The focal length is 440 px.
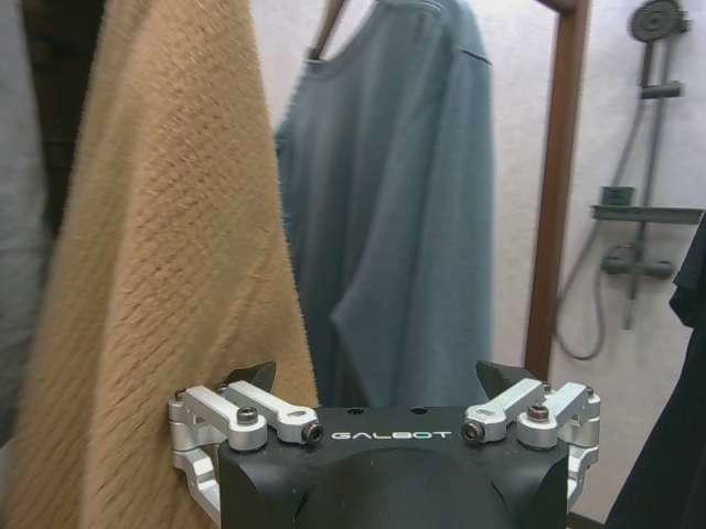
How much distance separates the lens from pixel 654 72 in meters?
0.910

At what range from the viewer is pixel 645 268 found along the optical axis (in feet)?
3.022

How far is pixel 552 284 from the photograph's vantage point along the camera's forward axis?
54.1cm
